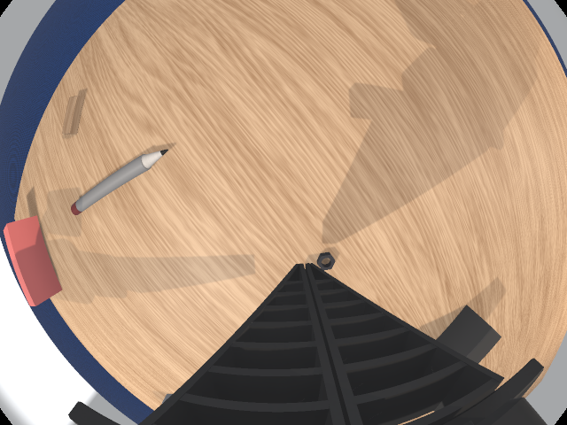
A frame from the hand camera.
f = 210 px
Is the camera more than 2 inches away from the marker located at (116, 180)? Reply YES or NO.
YES.
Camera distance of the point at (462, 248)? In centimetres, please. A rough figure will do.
12 centimetres.
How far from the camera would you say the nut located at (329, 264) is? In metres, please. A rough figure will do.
0.13 metres.
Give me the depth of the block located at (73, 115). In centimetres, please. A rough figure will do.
11 centimetres.
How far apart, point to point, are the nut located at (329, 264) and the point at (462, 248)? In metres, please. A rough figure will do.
0.11 metres.
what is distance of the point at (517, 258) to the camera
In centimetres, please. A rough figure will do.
12 centimetres.
